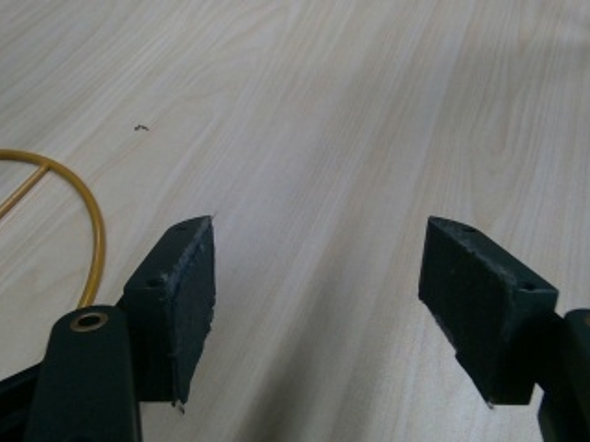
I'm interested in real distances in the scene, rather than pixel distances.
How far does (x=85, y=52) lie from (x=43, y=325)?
0.20 metres

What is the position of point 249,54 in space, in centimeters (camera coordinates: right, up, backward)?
(-3.1, 11.3, -27.0)

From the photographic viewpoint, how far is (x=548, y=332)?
71mm

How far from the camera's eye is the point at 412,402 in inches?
6.19

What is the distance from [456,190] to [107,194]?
183 millimetres

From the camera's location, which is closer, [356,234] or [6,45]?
[356,234]

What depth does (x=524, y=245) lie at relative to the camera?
0.638 feet

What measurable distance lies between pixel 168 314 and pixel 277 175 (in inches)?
5.91

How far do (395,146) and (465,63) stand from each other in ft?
0.30

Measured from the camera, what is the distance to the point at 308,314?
175 millimetres

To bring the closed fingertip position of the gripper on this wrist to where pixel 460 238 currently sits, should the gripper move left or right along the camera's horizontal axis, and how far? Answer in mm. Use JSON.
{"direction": "right", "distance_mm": 30}

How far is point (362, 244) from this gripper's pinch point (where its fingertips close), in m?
0.08

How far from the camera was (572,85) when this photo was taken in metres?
0.26

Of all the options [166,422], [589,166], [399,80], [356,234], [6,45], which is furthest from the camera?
[6,45]

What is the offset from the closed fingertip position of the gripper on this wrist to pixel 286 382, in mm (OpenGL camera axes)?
(-10, -57, -47)

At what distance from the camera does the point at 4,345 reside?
0.546ft

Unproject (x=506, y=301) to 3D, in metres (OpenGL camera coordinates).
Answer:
(0.037, -0.014, -0.072)

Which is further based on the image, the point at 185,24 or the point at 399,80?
the point at 185,24

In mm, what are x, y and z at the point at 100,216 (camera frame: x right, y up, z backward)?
(-99, 2, -200)

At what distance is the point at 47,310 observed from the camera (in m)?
0.17

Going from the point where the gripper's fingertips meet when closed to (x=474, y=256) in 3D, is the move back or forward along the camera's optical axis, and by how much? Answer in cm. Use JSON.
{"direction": "back", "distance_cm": 3.2}

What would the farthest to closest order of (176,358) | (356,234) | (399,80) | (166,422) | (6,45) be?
(6,45) > (399,80) > (356,234) > (166,422) > (176,358)

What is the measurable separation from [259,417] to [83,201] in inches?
5.49

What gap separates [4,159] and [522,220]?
0.28 metres

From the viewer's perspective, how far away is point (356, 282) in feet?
0.60

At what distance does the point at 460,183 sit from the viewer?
0.21 m

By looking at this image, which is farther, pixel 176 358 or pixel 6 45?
pixel 6 45
